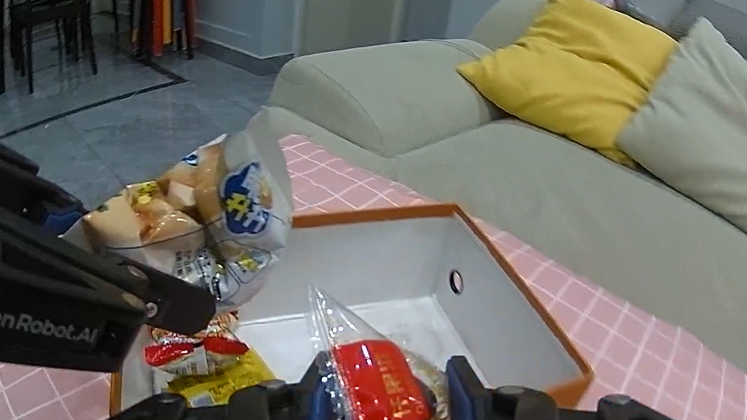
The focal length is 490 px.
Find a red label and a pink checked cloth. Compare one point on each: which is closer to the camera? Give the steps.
Red label: pixel (384, 393), depth ≈ 11.7 cm
Pink checked cloth: pixel (27, 410), depth ≈ 30.3 cm
Depths: 11.7 < 30.3
Closer: red label
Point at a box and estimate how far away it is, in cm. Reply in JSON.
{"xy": [420, 272], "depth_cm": 47.9}
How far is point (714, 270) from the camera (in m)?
0.628
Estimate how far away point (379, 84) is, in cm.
87.3
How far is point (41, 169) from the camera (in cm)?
133.2
